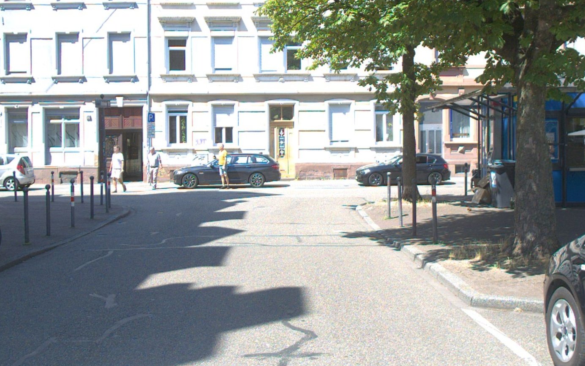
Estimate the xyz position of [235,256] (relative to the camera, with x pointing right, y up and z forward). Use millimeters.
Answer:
(-888, -1087, 10719)

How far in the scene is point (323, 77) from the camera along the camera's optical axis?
35.1 metres

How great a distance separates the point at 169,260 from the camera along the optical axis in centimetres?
1021

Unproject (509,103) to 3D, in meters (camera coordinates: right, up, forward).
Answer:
(5.49, 1.91, 17.17)

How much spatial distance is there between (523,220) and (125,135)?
116 feet

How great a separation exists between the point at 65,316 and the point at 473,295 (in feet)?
14.1

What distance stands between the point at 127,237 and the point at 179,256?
3004 mm

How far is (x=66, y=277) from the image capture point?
9.17 meters

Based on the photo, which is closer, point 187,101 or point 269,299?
point 269,299

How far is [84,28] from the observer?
113ft

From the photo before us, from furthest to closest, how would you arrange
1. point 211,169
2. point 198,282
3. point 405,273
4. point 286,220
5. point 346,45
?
point 211,169 → point 346,45 → point 286,220 → point 405,273 → point 198,282

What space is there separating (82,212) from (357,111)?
64.8 ft

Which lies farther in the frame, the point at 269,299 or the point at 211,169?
the point at 211,169

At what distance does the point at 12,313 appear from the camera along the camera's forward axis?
7159 millimetres

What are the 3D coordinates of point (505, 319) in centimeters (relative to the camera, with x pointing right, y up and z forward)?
(207, -126, 665)

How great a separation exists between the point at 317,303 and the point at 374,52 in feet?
45.2

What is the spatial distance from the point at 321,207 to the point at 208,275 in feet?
32.9

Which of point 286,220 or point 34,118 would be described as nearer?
point 286,220

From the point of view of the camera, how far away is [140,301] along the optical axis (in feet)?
24.3

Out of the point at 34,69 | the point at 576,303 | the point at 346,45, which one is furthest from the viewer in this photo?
the point at 34,69

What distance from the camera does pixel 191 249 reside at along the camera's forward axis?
448 inches

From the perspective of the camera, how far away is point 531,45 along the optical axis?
8964 millimetres

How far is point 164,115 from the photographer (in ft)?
114
